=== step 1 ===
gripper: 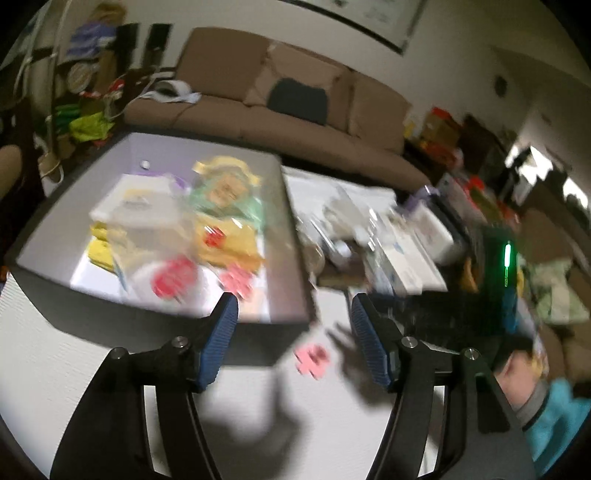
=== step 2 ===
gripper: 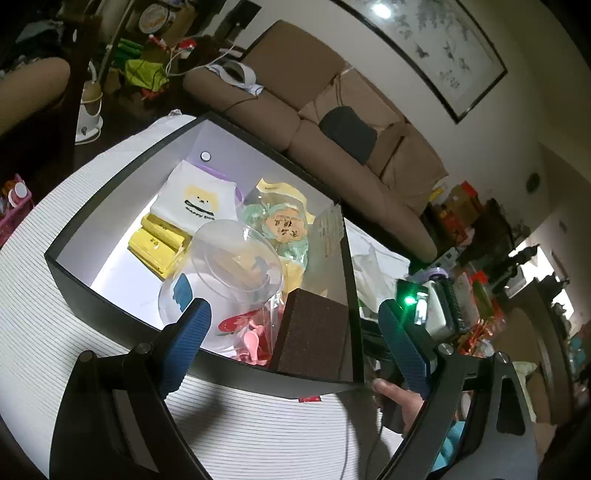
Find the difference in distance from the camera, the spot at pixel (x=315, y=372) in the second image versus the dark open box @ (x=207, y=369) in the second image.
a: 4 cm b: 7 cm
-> a: 4 cm
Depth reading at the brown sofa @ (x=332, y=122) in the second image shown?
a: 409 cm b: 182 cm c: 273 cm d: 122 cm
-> d: 122 cm
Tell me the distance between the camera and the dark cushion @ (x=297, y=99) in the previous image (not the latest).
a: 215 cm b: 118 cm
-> b: 118 cm
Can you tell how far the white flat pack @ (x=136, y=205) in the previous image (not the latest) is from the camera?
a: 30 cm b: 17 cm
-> b: 17 cm
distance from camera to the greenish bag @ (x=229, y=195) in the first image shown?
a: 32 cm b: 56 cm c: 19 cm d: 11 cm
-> a: 32 cm
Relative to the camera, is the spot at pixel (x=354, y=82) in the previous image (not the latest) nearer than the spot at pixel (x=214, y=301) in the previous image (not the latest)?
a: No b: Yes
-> a: No
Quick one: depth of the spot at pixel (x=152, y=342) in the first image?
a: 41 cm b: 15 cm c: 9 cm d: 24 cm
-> b: 15 cm
